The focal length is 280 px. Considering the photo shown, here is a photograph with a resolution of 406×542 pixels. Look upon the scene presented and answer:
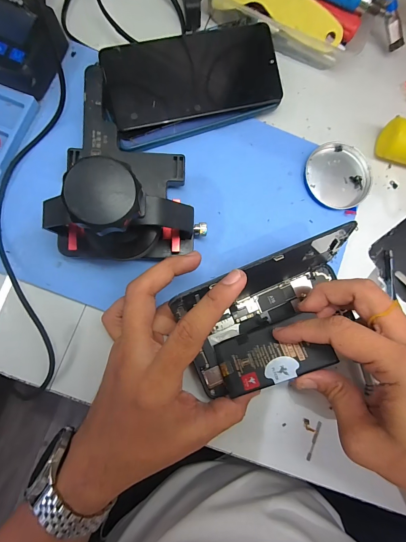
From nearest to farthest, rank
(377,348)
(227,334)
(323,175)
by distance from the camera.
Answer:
(377,348), (227,334), (323,175)

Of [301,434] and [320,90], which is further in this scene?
[320,90]

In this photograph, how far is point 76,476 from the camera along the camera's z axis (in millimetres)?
196

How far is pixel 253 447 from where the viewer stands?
0.250 m

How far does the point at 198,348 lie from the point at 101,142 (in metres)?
0.183

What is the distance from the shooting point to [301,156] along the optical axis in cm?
27.8

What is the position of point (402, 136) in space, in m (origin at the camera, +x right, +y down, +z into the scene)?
(0.187, -0.125, 0.265)

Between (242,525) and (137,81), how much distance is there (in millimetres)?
415

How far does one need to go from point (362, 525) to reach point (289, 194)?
1.752 feet

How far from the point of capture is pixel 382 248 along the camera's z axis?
281mm

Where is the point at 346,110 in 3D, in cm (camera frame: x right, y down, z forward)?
(15.1, -16.9, 29.8)

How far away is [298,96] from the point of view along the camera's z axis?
0.973ft

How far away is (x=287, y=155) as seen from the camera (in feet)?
0.912

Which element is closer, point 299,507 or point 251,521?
point 251,521

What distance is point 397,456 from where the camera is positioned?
0.165 meters

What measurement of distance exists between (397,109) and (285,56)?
132mm

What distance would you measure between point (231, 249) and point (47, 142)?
0.637 ft

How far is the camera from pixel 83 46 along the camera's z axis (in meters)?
0.271

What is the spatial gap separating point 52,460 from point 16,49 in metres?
0.323

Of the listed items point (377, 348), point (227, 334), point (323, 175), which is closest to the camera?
point (377, 348)

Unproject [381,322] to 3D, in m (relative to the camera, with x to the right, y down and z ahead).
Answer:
(0.121, 0.035, 0.193)

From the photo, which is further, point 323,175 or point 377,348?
point 323,175

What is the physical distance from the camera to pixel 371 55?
309mm
